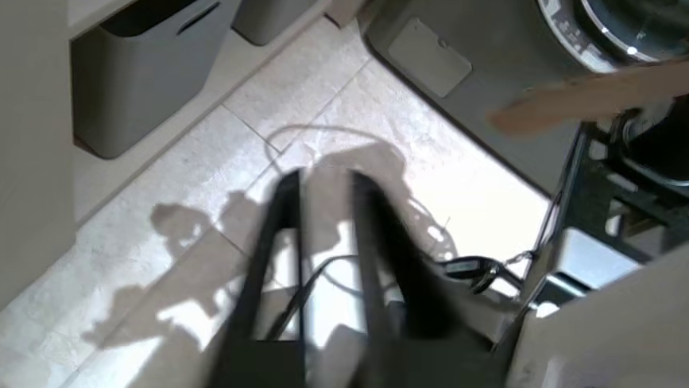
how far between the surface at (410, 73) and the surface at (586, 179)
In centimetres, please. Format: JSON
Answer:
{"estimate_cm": 63.2}
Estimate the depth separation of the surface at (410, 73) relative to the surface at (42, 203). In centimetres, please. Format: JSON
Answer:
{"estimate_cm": 59.7}
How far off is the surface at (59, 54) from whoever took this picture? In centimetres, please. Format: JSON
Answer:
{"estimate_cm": 36.2}
